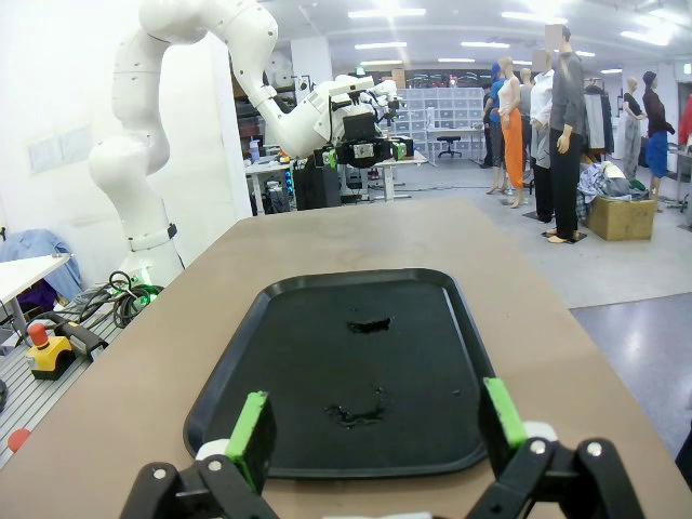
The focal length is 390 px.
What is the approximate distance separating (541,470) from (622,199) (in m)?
3.420

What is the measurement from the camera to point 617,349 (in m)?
1.564

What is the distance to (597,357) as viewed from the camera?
0.972ft

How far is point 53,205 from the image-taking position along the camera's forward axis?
2.002m

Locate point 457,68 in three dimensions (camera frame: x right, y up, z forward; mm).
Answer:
(1658, 2828, 4819)

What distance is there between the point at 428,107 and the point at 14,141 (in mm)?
4882

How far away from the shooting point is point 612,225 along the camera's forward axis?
2649 mm

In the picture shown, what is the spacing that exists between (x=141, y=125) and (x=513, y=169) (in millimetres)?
3816

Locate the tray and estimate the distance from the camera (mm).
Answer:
[433, 283], 481 mm

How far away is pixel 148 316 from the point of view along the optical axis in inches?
20.66

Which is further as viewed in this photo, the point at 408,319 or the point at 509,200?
the point at 509,200

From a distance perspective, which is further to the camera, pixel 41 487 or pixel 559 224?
pixel 559 224

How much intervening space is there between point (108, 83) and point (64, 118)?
0.382 metres

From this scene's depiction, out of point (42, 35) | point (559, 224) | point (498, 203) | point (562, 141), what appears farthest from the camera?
point (498, 203)

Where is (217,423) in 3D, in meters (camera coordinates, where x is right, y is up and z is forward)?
(-0.101, -0.126, 0.303)

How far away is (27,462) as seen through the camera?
25.4cm

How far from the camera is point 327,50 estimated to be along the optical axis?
4983 mm

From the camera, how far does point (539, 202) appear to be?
10.712ft
